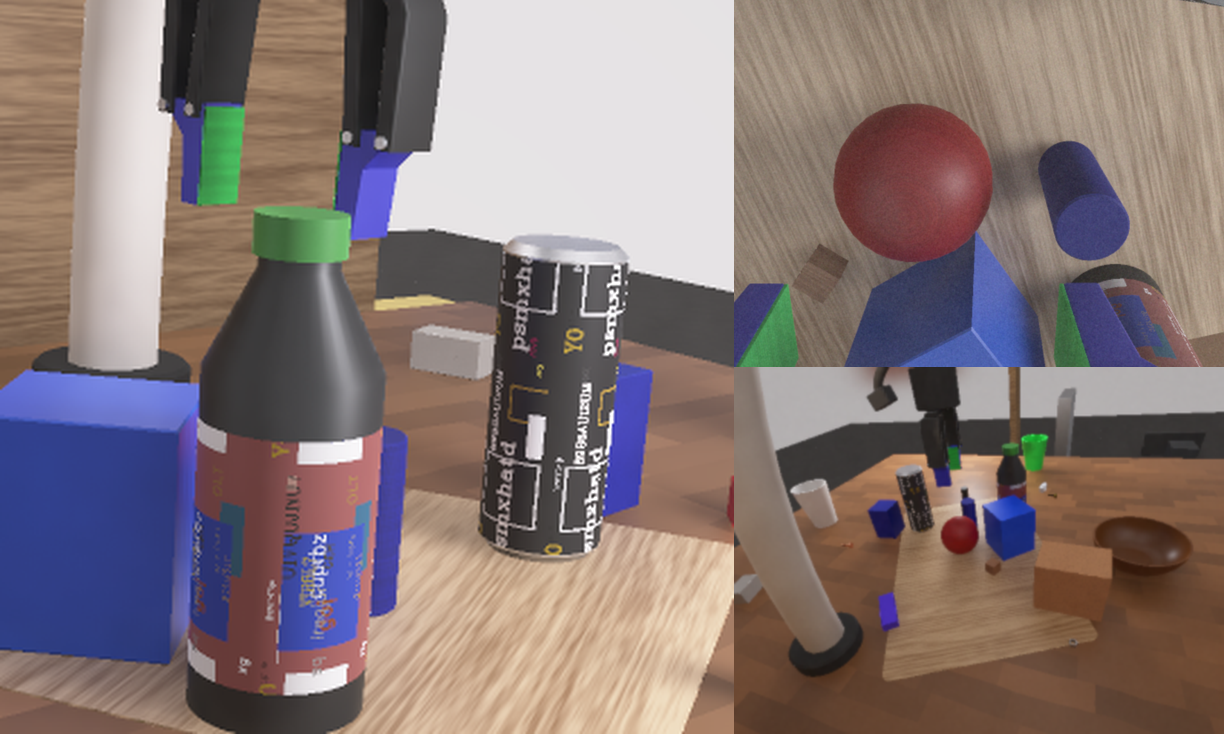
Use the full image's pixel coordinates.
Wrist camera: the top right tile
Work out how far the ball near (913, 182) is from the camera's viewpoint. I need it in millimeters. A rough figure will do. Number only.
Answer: 197
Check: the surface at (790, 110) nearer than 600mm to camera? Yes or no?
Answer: Yes.
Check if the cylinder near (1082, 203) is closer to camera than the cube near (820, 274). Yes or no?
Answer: Yes.
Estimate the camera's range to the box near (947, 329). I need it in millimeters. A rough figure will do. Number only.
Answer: 213
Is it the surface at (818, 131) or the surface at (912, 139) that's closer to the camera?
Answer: surface at (912, 139)
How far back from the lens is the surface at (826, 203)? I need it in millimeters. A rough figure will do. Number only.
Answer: 277
